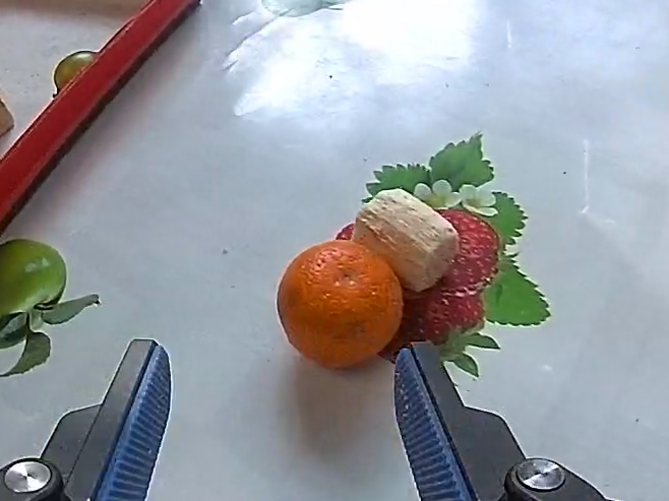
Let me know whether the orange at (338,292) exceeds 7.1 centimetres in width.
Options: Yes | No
No
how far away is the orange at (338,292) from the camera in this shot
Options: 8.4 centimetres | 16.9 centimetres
16.9 centimetres
